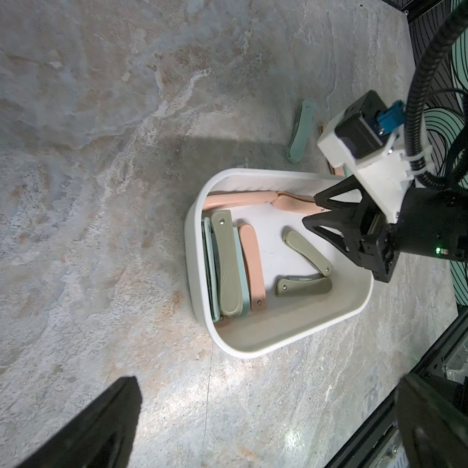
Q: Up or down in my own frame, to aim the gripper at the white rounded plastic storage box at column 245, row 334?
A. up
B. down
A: B
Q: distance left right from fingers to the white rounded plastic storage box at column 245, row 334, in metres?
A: 0.020 m left
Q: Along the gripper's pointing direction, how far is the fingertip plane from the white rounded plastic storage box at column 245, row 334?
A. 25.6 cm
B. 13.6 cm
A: B
